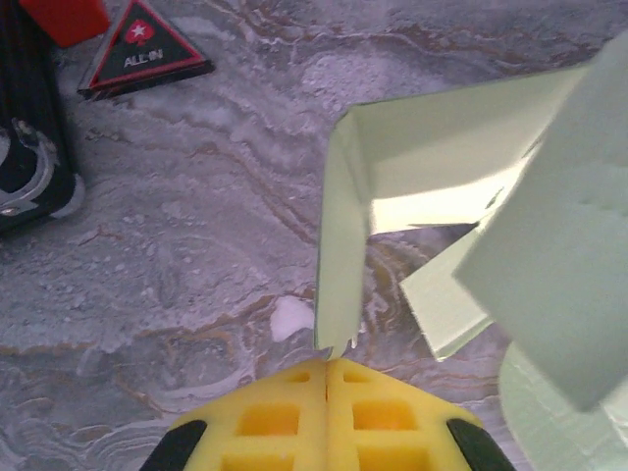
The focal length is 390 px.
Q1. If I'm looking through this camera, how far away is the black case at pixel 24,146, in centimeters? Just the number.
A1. 14.0

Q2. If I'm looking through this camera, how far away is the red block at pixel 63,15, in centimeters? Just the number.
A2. 19.3

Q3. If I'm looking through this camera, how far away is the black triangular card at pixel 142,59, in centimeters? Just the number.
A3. 19.4

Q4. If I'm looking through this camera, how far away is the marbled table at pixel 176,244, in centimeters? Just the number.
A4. 17.5

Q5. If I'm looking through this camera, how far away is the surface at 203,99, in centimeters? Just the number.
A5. 19.4

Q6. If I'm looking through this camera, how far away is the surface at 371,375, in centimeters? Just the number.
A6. 7.9

